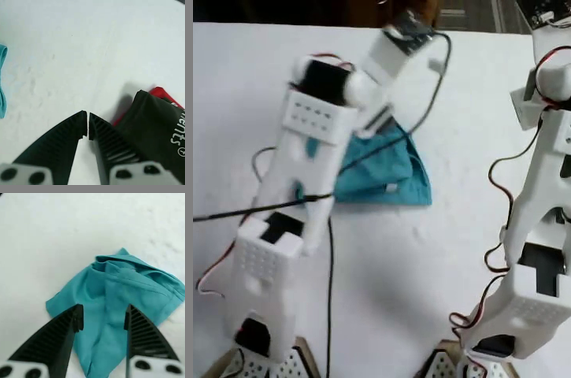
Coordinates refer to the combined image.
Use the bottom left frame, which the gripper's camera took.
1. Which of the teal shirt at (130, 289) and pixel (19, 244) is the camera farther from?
Pixel (19, 244) sits farther back.
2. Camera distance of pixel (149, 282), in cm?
About 22.4 cm from the camera.
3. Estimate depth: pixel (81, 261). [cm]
28.1 cm from the camera.
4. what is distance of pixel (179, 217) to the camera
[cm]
25.3 cm from the camera.
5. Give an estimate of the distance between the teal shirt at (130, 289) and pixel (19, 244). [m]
They're about 0.207 m apart.
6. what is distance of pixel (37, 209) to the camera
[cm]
Pixel (37, 209) sits about 29.9 cm away.
